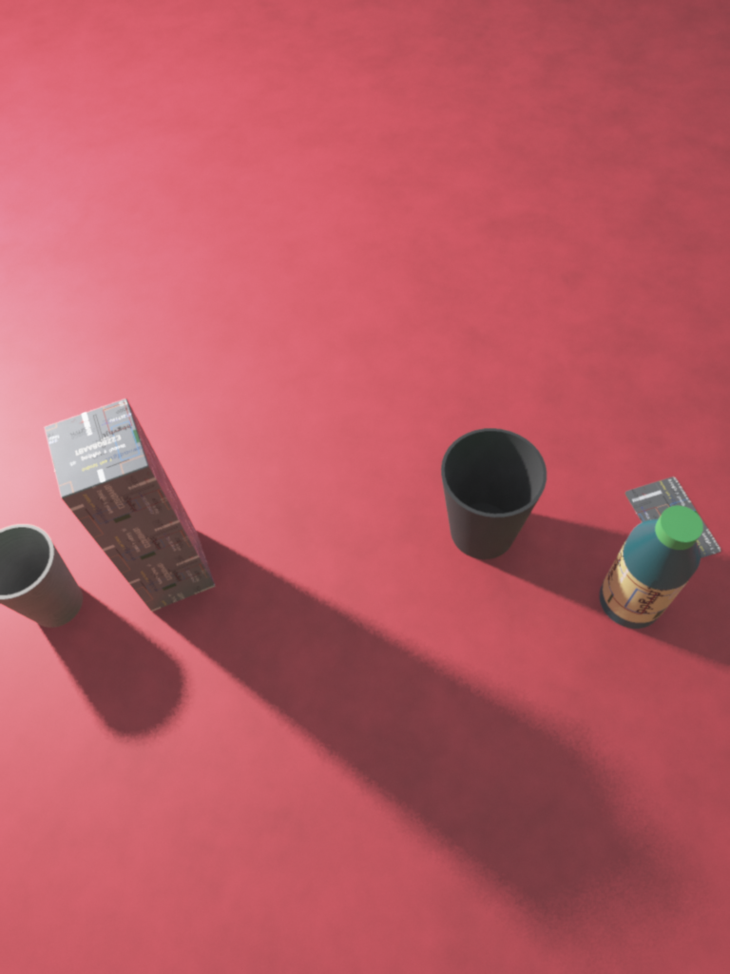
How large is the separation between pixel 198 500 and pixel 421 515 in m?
0.22

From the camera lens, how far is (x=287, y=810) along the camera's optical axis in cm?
58.7

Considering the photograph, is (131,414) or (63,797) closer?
(131,414)

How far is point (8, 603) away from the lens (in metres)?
0.60

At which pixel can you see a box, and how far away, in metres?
(128, 503), 0.536 metres

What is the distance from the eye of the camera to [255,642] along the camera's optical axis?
659 millimetres

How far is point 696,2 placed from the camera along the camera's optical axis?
116.5cm

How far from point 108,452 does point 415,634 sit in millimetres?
305

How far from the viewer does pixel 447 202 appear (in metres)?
0.95

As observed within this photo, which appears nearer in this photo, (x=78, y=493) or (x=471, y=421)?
(x=78, y=493)

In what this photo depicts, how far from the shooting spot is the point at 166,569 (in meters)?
0.63

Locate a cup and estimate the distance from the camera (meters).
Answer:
(26, 567), 0.665 meters

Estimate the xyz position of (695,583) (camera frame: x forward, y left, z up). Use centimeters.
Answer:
(66.8, -29.8, -8.7)

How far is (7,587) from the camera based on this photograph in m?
0.65

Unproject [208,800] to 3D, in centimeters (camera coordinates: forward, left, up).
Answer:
(59.3, 12.5, -25.1)

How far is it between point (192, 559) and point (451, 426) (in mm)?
301

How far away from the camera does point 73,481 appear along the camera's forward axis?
507mm

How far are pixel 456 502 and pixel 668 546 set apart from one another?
16.2 centimetres

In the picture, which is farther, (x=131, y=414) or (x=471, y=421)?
(x=471, y=421)
